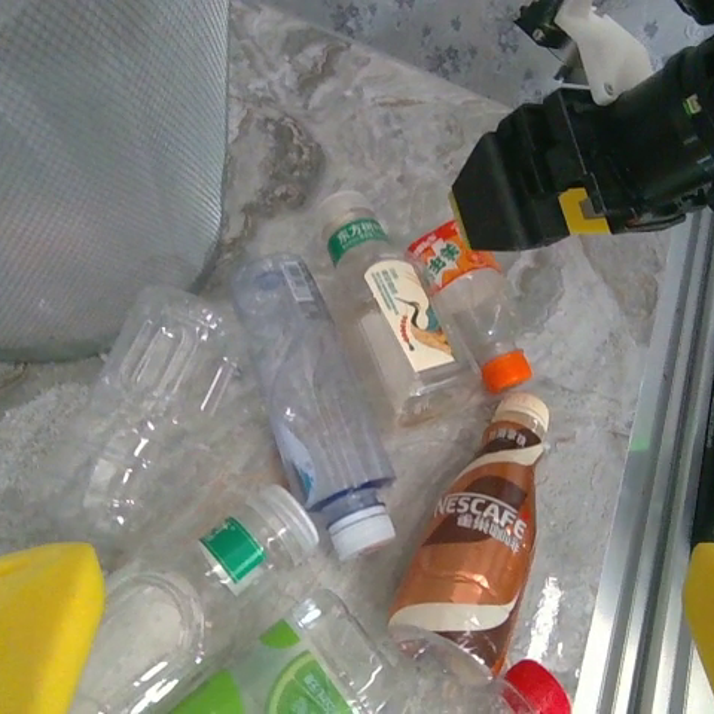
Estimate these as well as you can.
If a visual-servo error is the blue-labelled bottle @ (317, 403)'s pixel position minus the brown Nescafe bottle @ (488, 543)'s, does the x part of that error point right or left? left
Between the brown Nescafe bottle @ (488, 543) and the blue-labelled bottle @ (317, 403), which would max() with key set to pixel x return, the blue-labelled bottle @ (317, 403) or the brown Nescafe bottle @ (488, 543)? the brown Nescafe bottle
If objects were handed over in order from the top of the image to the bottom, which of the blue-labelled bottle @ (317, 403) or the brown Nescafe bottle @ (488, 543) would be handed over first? the blue-labelled bottle
